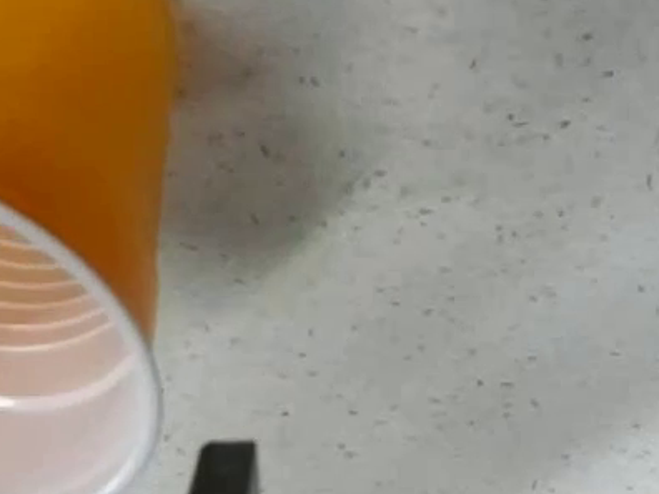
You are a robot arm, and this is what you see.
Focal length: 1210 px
> Depth estimate for the worktop at (x=548, y=261), please. (in cm) Digits only.
33.2
> What's the distance to point (x=451, y=227) from the camera position, in cm? Digits only.
32.8
> What distance is point (x=80, y=100) from the camera at, in cm? Digits only.
22.5
> Tell me the distance from the camera to point (x=225, y=283). (in cm) Digits only.
34.7
> Judging from the image, how far is the worktop at (x=548, y=261) from point (x=313, y=451), in cm? Digits only.
10.6
> Tell me the distance between point (x=451, y=227) and point (x=505, y=122). (in cm) Digits only.
3.6
> Tell me the distance from the camera to point (x=475, y=488). (in cm) Digits only.
39.4
